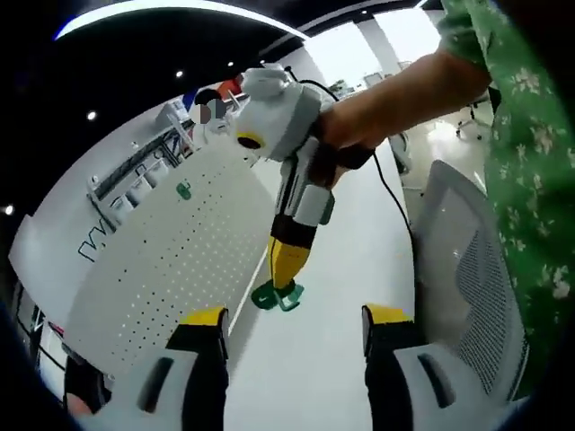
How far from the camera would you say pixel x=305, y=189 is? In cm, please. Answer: 13.6
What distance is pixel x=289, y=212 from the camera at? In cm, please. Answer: 14.9
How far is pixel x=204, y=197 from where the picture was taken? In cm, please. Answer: 44.9
